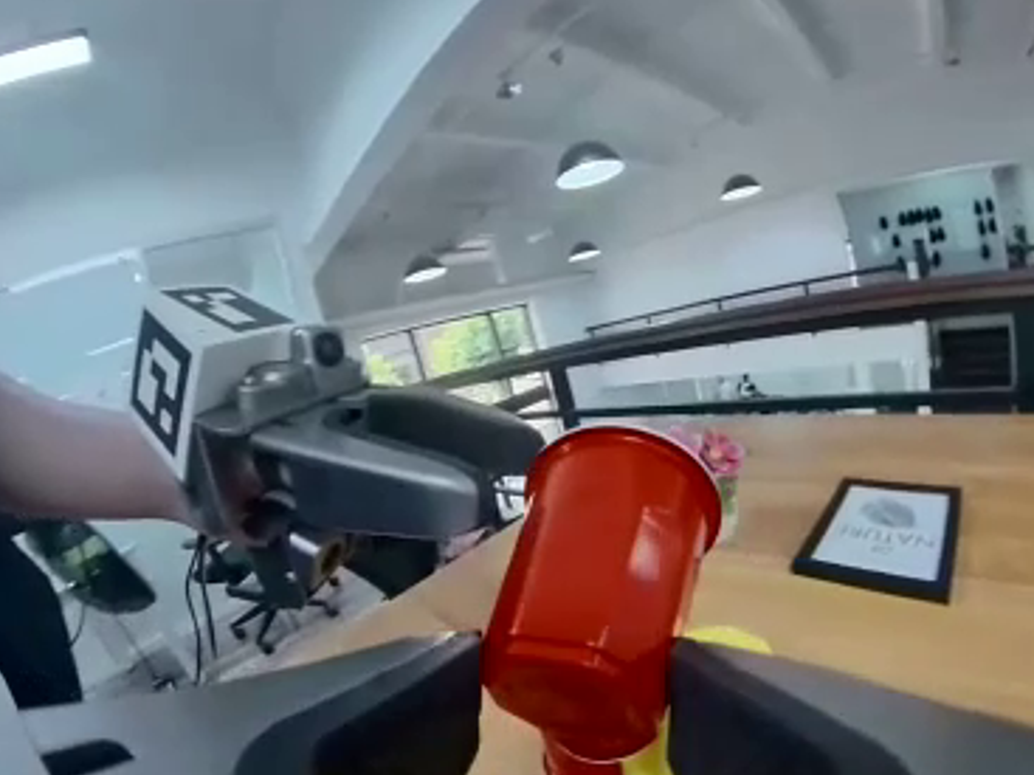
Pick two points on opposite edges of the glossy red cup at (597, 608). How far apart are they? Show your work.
Actual size ~ 4.5 cm
Edge pixels: (502, 581), (677, 632)
Apparent size = sqrt((677 - 502)**2 + (632 - 581)**2) = 182 px
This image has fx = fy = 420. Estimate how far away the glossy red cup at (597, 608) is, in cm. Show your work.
Distance = focal length * actual size / apparent size = 420 * 4.5 / 182 = 10.4 cm
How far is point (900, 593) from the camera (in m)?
0.315
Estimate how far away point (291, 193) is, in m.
2.343
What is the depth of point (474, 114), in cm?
324.2
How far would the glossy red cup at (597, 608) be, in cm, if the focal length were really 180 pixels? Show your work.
Distance = focal length * actual size / apparent size = 180 * 4.5 / 182 = 4.5 cm
